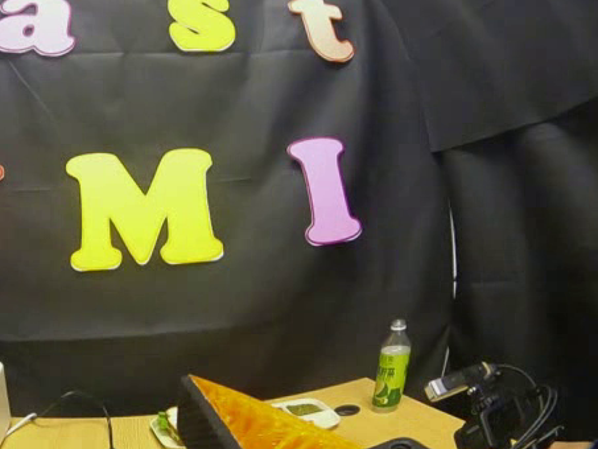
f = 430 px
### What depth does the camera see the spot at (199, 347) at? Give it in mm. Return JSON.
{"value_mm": 926}

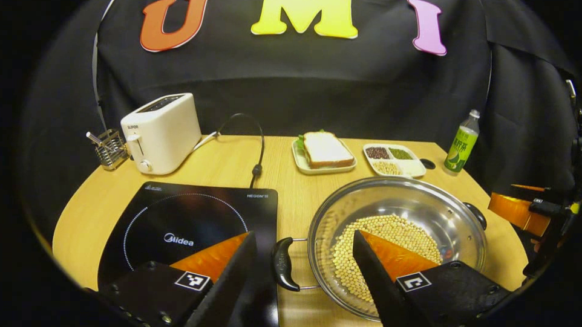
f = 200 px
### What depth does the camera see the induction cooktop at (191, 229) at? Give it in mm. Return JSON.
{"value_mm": 241}

